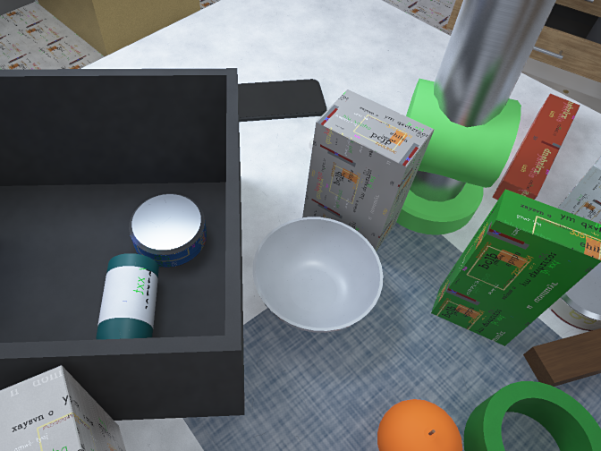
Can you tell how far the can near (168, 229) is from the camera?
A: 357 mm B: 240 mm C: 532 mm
C: 532 mm
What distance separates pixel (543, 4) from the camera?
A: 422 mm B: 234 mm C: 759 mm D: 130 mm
A: 422 mm
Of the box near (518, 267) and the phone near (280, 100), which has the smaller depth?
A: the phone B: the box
B: the box
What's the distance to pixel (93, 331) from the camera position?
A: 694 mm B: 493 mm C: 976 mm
B: 493 mm
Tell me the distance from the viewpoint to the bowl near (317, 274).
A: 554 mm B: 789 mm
A: 554 mm
